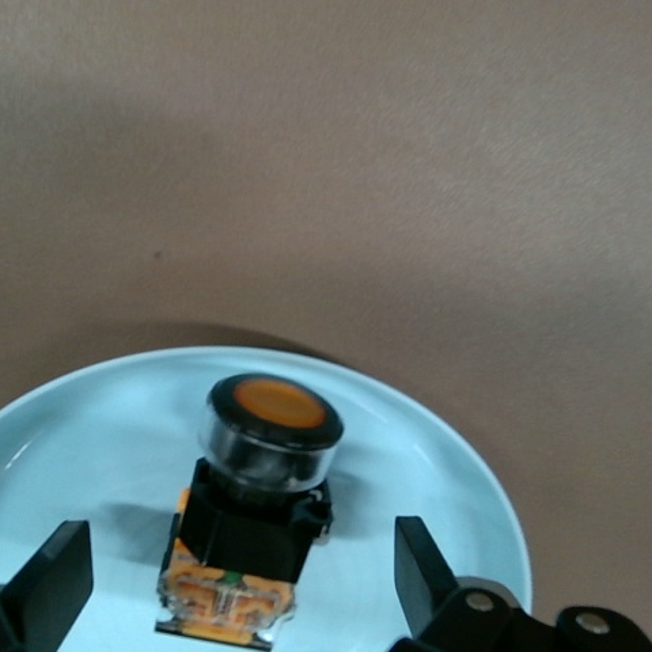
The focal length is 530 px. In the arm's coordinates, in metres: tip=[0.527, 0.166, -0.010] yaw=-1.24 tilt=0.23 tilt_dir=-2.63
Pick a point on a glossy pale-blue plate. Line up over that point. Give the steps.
Glossy pale-blue plate: at (45, 461)
Going straight down, the gripper lands at: (245, 530)
Offset right in the picture ~ -0.058 m
Offset up in the picture ~ 0.027 m
Picture right, in the arm's axes = (cos(yaw), sin(yaw)) = (cos(-1.24), sin(-1.24)) = (0.325, -0.946)
Picture up, in the arm's axes = (-sin(yaw), cos(yaw)) = (0.946, 0.325)
Move = offset right * picture right + offset up * picture up = -0.058 * (0.325, -0.946) + 0.027 * (0.946, 0.325) = (0.007, 0.064) m
Goal = tip + move = (0.527, 0.166) + (0.007, 0.064) = (0.534, 0.230) m
Distance to move = sqrt(0.007**2 + 0.064**2) = 0.064 m
Lined up before the move (within 0.02 m)? 0.064 >= 0.02, so no
